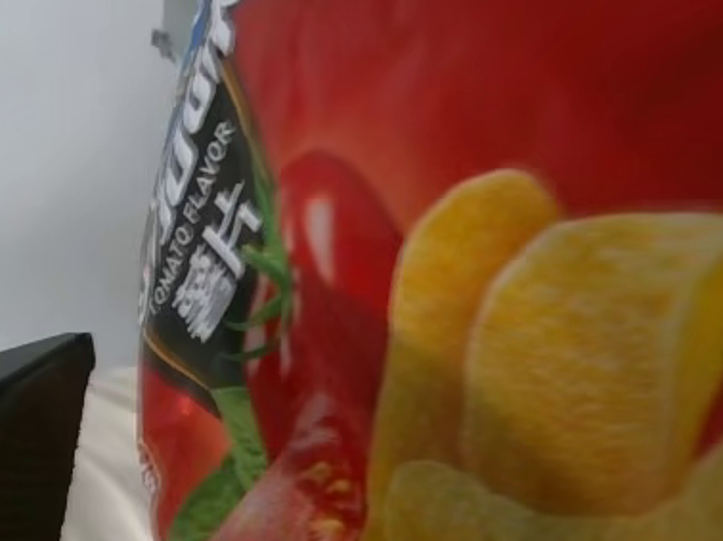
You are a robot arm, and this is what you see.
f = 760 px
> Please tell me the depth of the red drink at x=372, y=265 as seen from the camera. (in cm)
This image doesn't seem to have a red drink in it.
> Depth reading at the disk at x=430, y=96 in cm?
I can't find the disk in this picture.
> Estimate how far from the lens the red bag at x=532, y=310 is. (in cm)
6.8 cm from the camera.
